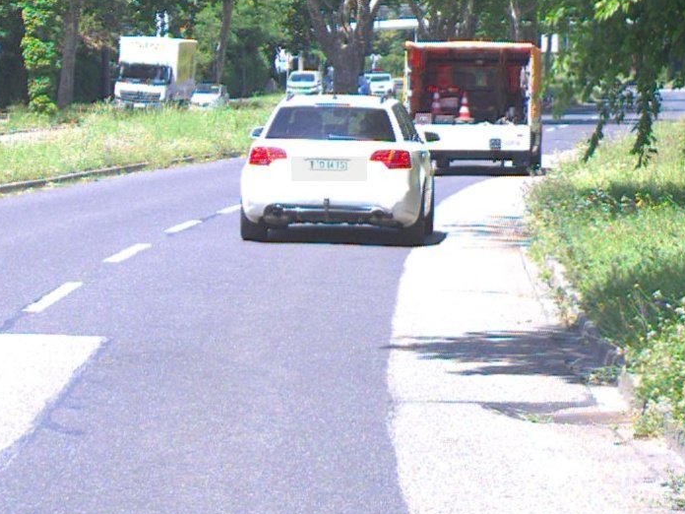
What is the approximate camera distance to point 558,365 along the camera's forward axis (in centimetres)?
1765

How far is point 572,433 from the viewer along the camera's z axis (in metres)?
14.5

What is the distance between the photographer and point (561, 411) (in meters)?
15.7

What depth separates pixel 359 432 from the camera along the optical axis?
14308 mm

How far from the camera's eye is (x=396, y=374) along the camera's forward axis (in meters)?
17.1

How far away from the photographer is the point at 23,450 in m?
13.6

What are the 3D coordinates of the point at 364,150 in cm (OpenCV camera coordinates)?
(21, -97, 3086)

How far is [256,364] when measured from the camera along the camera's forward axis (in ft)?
56.5

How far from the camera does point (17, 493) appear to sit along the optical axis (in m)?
11.9

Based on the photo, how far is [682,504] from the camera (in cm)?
1210
